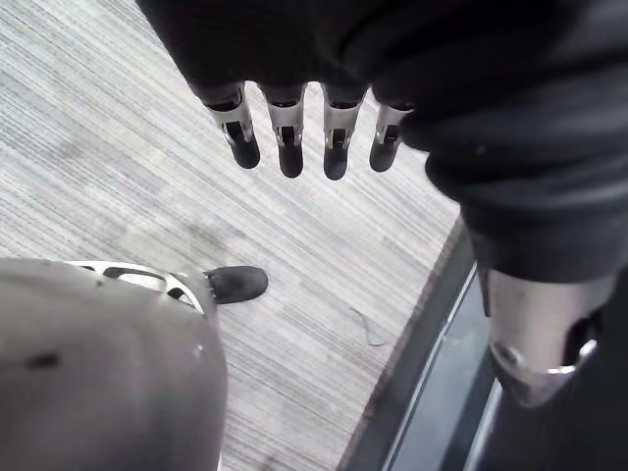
what is distance of point (245, 69) to the camera
Report lengths in metres.
Around 0.087 metres.
Say the depth of point (292, 127). Report lengths in metres.
Around 0.151 metres.
In terms of depth, which comes first from the camera: point (446, 137) or point (328, 199)?
Point (446, 137).
Which one's nearer, point (64, 368) or point (379, 243)?
Point (64, 368).
Check whether the distance from the camera to point (270, 45) is below 0.1 metres. Write 1 for yes and 0 for no.
1
distance from point (245, 69) to point (292, 127)? Report lengths in metres.
Around 0.065 metres.
